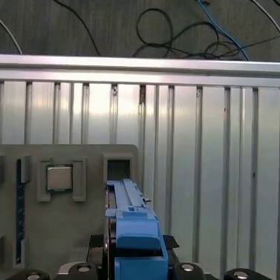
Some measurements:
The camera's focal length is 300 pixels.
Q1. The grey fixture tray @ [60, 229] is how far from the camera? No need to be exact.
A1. 39 centimeters

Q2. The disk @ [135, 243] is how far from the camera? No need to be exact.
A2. 12 centimeters

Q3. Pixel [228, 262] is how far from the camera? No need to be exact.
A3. 43 centimeters

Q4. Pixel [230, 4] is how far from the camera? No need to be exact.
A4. 131 centimeters

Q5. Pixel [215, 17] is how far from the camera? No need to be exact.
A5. 131 centimeters

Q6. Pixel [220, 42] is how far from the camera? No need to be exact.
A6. 131 centimeters

